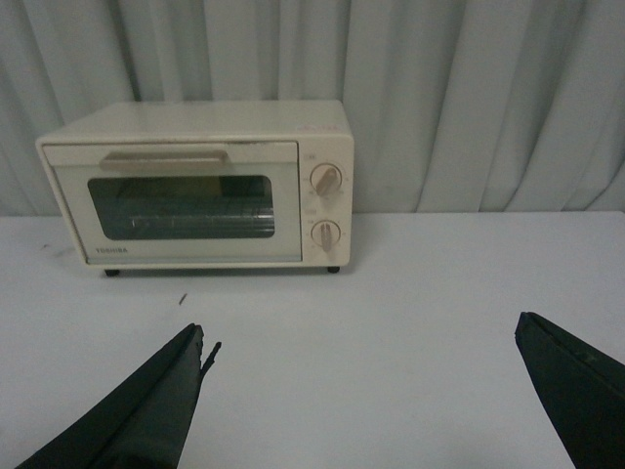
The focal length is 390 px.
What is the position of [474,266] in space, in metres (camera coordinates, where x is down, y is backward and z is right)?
(0.039, -0.558, 0.232)

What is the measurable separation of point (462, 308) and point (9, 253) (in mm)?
656

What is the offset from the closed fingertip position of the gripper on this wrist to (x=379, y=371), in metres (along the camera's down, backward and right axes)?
(0.114, -0.299, 0.060)

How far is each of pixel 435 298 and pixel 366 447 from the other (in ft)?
0.741

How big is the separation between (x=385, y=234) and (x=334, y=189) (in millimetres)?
198

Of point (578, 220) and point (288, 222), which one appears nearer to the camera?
point (288, 222)

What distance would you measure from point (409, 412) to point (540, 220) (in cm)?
47.5

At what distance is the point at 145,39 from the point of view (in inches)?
21.42

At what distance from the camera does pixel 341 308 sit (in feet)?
1.582

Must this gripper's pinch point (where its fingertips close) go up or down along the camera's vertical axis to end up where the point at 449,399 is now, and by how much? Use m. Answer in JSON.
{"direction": "down", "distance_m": 0.131}

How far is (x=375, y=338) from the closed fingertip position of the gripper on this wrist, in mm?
355

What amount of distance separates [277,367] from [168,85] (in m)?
0.432

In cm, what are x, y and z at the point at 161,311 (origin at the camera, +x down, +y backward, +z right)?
(8.9, -48.1, -18.8)

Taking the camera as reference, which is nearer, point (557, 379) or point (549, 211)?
point (557, 379)

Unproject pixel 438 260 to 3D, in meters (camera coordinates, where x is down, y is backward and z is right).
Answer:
(0.031, -0.571, 0.185)

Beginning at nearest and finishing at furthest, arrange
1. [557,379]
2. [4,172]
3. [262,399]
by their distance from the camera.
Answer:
[557,379] → [262,399] → [4,172]

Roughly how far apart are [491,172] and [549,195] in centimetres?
10.9

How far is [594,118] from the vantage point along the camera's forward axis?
58.3 centimetres

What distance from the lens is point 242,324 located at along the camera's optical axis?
0.458 metres

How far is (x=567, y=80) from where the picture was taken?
0.554 meters

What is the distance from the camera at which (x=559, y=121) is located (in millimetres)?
588

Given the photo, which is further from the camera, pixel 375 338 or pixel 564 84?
pixel 564 84

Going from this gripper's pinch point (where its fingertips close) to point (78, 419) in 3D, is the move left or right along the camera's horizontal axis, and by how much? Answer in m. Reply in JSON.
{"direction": "left", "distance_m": 0.048}

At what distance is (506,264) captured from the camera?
0.563 m

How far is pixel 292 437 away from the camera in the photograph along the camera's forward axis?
0.339 metres

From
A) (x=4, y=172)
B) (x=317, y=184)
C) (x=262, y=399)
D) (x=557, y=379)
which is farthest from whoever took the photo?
(x=4, y=172)

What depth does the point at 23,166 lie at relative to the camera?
0.627 m
